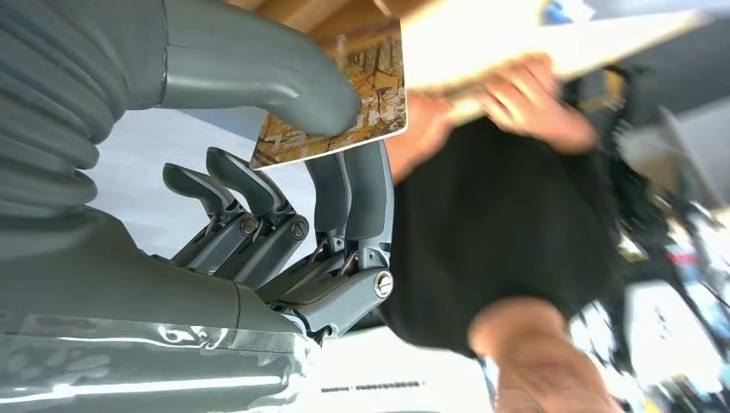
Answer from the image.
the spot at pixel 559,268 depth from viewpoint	55 cm
